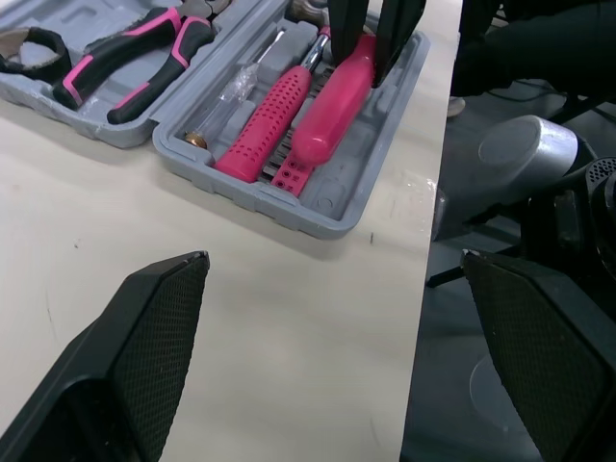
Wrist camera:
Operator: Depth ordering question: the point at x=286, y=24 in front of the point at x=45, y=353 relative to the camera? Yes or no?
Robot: no
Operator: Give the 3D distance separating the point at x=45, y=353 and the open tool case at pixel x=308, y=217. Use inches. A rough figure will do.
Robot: 5 inches
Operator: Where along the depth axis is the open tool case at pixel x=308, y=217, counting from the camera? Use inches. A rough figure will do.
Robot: 7 inches
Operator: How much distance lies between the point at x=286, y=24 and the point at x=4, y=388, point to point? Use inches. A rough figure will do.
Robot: 11 inches
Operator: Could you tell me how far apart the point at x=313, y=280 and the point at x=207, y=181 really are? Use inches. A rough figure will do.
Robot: 3 inches
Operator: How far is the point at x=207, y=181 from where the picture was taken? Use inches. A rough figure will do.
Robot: 8 inches
